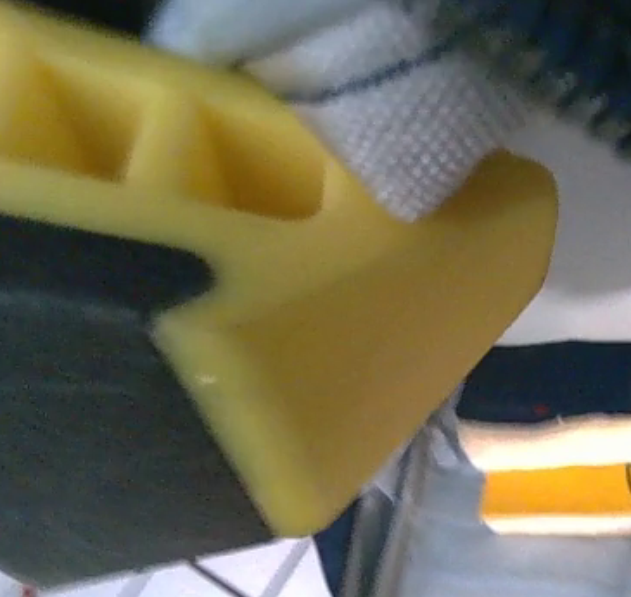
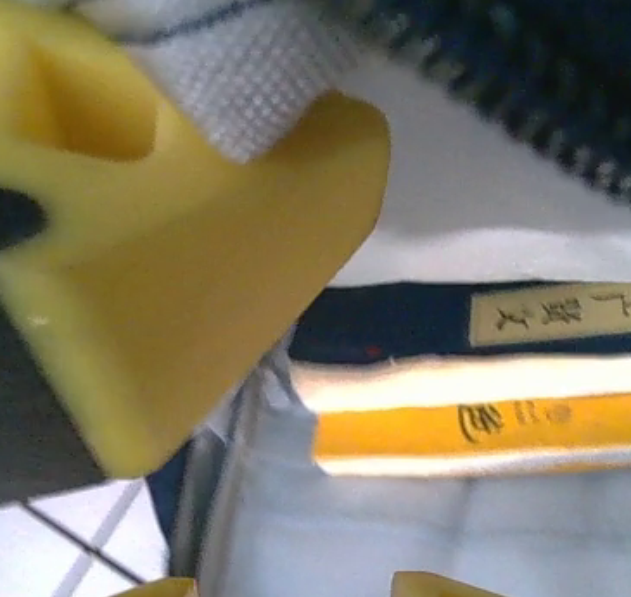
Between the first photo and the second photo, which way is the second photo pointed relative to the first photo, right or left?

Right.

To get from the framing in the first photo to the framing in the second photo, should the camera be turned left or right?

Right.

